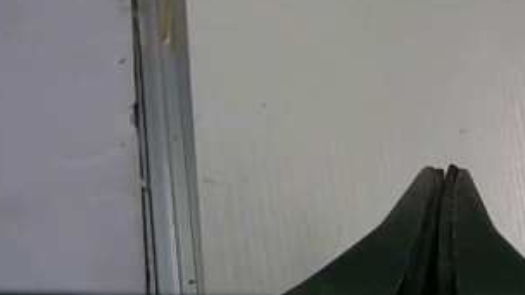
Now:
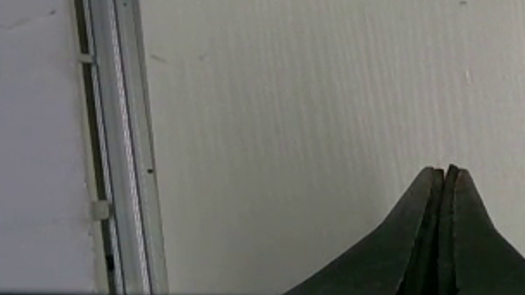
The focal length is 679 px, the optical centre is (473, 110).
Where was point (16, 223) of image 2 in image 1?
out of view
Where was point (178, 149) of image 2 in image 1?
[224, 257]
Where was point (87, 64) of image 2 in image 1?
[144, 189]
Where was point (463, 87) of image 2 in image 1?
hidden
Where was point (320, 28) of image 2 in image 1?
[345, 153]
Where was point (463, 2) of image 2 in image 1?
[462, 130]
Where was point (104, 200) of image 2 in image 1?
out of view
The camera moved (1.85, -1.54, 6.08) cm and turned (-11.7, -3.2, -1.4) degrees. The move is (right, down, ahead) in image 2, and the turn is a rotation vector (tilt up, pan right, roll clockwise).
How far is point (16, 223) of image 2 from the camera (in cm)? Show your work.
Match in image 1: out of view, so can't triangulate
Depth by eye ≈ 26.7 cm
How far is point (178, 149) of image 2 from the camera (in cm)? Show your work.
Match in image 1: (224, 257)
Lens distortion: small
With the camera's turn undone = (224, 257) rotated by (11.7, 3.2, 1.4) degrees = (269, 109)
Disparity in x = 269 - 178 = 91 px
Pixels from centre = 269 - 473 = -204 px
Depth = (focal length · move right - pixels from centre · move ahead) / disparity = (679 · 1.85 - (-204) · 6.08) / 91 = (1256.15 - (-1240.32)) / 91 = 2496.47 / 91 = 27.4 cm
